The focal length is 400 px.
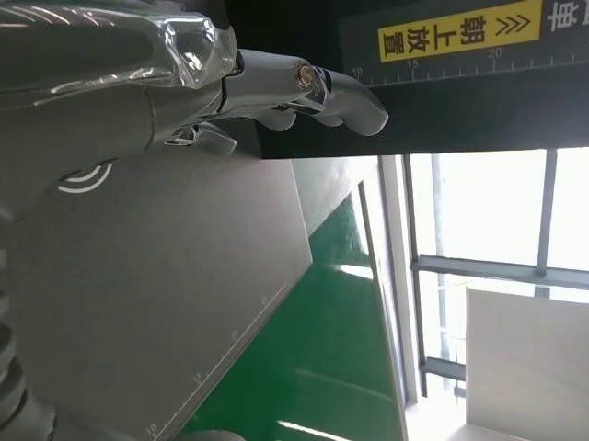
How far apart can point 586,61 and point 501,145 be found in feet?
0.201

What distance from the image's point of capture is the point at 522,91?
242 mm

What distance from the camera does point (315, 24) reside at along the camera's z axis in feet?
0.931

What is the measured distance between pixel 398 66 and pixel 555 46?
88 millimetres

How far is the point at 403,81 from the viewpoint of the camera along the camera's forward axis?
0.274 meters

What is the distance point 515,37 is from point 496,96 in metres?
0.034

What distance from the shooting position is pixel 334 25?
0.277m

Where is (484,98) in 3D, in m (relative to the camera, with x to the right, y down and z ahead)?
(0.119, -0.077, 0.254)

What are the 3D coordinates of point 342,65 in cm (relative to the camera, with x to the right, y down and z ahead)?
(3.4, -11.1, 28.8)

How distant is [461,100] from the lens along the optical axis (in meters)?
0.261

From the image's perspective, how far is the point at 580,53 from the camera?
0.728 feet

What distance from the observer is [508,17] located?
0.229m

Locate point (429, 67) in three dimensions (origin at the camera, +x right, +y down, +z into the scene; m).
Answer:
(0.087, -0.100, 0.262)

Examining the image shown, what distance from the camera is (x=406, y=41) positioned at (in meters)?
0.261

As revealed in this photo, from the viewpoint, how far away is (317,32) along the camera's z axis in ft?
0.936
